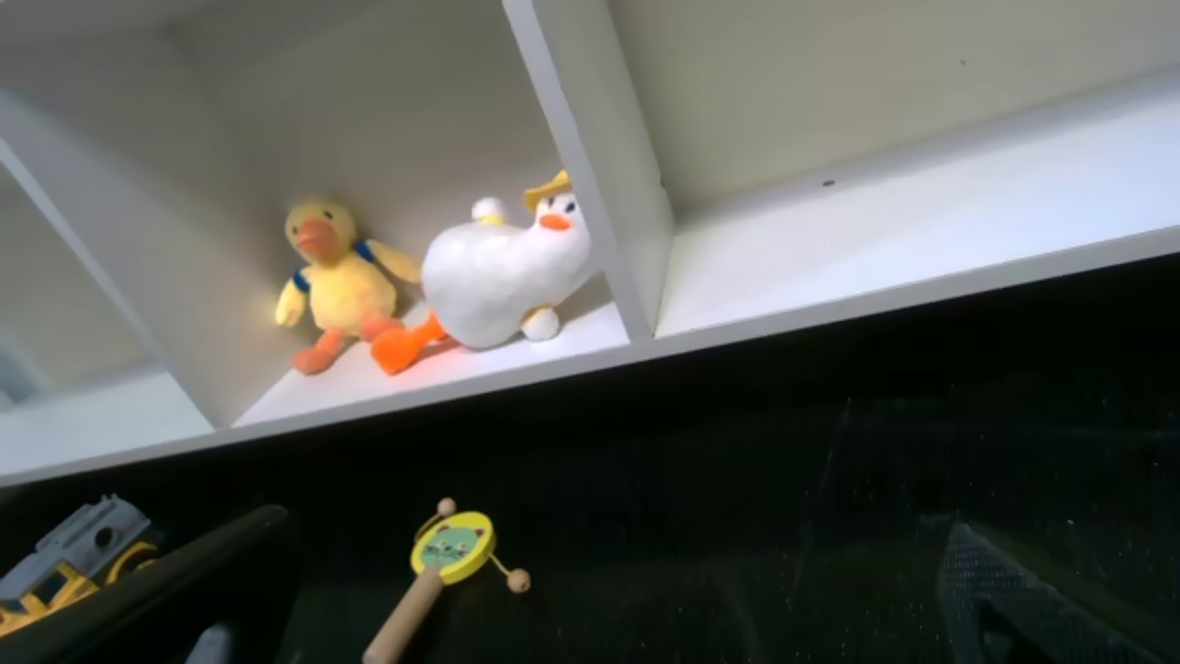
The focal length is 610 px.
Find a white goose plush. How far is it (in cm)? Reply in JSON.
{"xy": [502, 270], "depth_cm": 34.4}
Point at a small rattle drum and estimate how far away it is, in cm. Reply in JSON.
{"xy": [456, 535], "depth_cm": 36.2}
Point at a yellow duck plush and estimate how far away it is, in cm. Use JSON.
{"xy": [351, 294], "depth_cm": 46.0}
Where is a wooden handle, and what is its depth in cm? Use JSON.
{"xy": [399, 628], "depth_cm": 30.7}
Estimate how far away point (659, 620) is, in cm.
27.7
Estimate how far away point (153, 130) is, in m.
0.42
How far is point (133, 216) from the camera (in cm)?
39.6
